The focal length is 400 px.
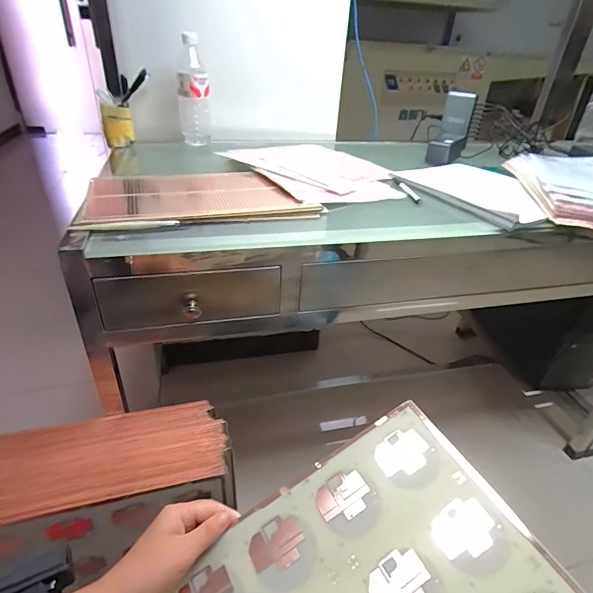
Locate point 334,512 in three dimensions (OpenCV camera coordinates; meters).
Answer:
(0.039, 0.221, 0.406)

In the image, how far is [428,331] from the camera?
1.565 meters

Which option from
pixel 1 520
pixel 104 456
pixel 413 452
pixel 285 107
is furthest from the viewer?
pixel 285 107

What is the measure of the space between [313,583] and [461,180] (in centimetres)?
79.8

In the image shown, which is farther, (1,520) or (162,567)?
(1,520)

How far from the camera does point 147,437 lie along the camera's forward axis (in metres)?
0.607

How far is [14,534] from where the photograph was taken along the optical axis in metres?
0.508

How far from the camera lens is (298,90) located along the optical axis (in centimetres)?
102.0

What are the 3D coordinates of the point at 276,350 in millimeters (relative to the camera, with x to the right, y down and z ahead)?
(-69, 193, 1408)

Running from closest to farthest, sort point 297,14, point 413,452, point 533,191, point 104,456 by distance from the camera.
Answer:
1. point 413,452
2. point 104,456
3. point 533,191
4. point 297,14

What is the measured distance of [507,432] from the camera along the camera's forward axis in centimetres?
117.5

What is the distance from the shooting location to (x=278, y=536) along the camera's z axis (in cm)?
39.8

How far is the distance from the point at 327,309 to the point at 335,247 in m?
0.113

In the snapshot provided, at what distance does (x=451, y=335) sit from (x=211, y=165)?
1.114 meters

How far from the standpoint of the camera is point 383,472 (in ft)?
1.392

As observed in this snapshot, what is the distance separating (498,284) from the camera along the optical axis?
78.0cm

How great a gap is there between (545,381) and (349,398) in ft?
1.819

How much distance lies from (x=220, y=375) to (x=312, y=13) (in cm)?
106.0

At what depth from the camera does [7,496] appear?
520mm

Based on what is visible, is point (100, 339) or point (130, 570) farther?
point (100, 339)

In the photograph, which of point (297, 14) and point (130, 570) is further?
point (297, 14)

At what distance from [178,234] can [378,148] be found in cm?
66.0

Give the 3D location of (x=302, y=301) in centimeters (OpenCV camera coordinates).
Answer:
(0.9, 0.7, 60.6)
